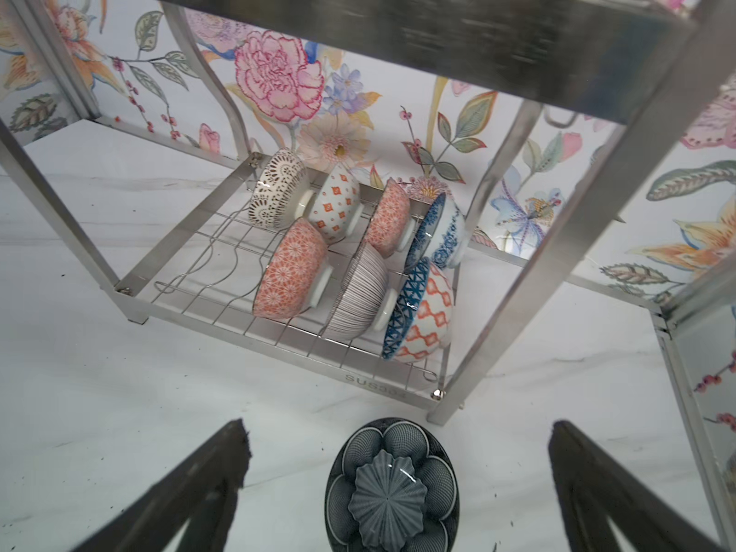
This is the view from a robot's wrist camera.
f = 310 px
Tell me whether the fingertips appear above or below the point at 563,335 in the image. Below
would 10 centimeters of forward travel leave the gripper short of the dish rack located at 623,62 No
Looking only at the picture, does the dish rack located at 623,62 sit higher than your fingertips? Yes
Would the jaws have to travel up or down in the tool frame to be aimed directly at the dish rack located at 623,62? Up
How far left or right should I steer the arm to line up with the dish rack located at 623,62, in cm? 7.9 centimeters to the right
